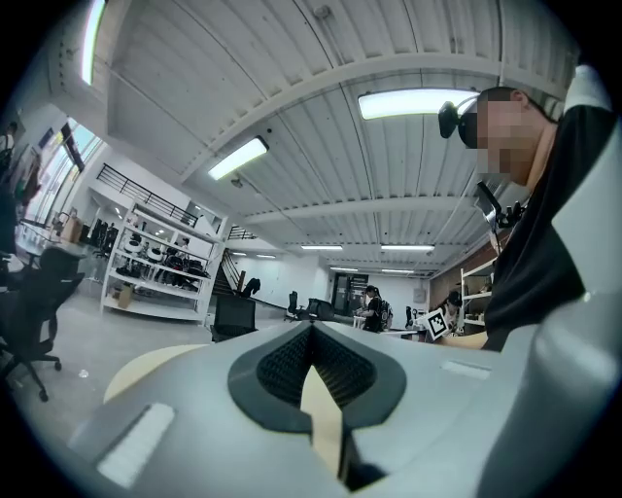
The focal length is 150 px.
<question>How far does the surface at x=277, y=167 lie from the point of view of this shot? Roughly is fine.</question>
<answer>Approx. 7 feet</answer>
<question>Camera-wise, the surface at x=392, y=130 or the surface at x=397, y=158, which is closer?</question>
<answer>The surface at x=392, y=130</answer>
<question>in the picture how much farther away the surface at x=224, y=229 is than the surface at x=379, y=149
Roughly is fine.</question>
<answer>Approx. 6 feet</answer>
<question>what's the real distance the surface at x=412, y=154 to the surface at x=224, y=229
Roughly is fine.</question>
<answer>Approx. 13 feet</answer>
<question>Pick the farther one: the surface at x=368, y=204 or the surface at x=412, y=154.</question>
<answer>The surface at x=368, y=204</answer>
